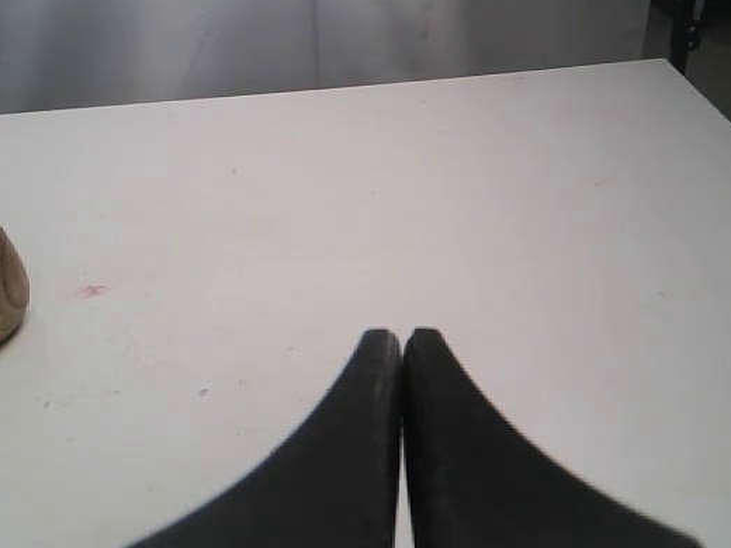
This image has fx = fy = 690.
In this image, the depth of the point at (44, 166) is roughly 59 cm.
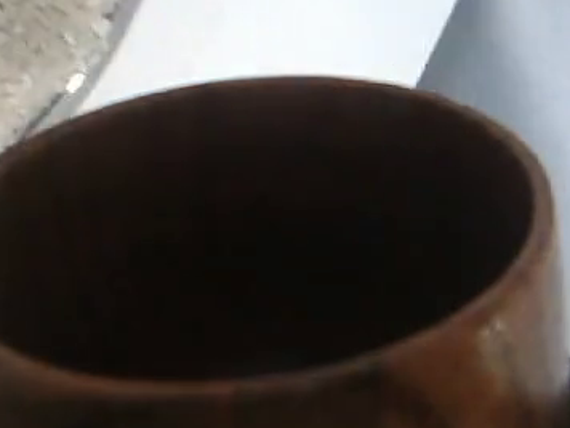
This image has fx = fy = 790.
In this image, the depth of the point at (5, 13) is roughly 17 cm.
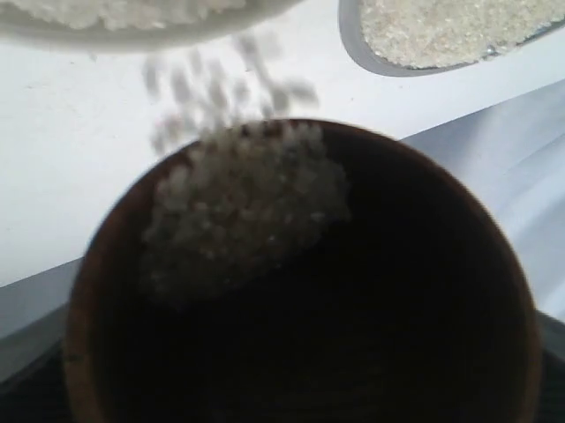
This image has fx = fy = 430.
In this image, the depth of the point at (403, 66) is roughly 24 cm.
